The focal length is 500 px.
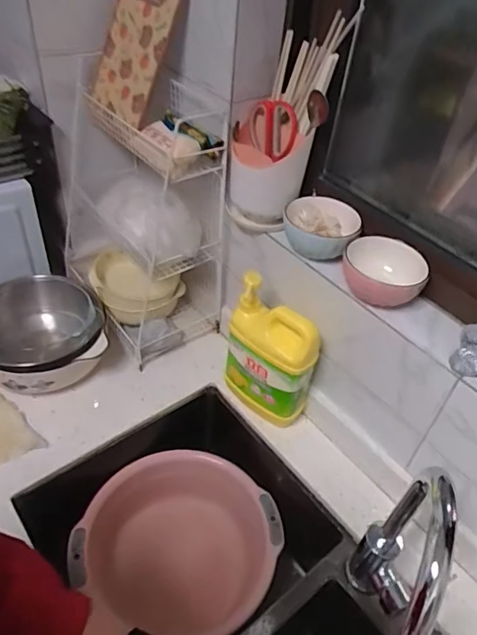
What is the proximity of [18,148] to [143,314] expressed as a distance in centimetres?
35.6

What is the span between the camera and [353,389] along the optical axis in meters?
0.78

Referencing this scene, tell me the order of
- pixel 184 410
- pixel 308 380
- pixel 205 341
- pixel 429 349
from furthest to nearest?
pixel 205 341
pixel 184 410
pixel 308 380
pixel 429 349

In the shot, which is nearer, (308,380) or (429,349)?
(429,349)

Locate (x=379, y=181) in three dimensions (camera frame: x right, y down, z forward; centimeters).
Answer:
(24.3, -23.5, 85.5)

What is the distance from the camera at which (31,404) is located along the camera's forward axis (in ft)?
2.84

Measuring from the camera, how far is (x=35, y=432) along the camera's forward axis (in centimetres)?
81.5

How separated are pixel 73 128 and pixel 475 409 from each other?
0.86 meters

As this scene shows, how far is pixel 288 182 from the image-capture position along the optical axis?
775 millimetres

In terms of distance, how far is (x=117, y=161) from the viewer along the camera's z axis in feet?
3.41

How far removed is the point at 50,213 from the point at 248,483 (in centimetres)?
64.7

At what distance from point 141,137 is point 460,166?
0.94 m

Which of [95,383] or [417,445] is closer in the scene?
[417,445]

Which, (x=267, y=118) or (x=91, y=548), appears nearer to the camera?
(x=267, y=118)

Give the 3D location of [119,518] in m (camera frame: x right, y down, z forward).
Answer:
(-0.208, 0.350, 0.889)

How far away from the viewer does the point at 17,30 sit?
1.01 meters

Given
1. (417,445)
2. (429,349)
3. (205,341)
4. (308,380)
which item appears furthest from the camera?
(205,341)

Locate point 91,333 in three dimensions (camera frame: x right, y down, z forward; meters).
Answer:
(-0.251, 0.026, 0.866)

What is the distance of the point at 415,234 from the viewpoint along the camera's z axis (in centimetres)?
72.7

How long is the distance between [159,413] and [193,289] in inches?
11.23

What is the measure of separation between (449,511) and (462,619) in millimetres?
318

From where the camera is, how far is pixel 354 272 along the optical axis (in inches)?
26.55

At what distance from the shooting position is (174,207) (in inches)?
33.10
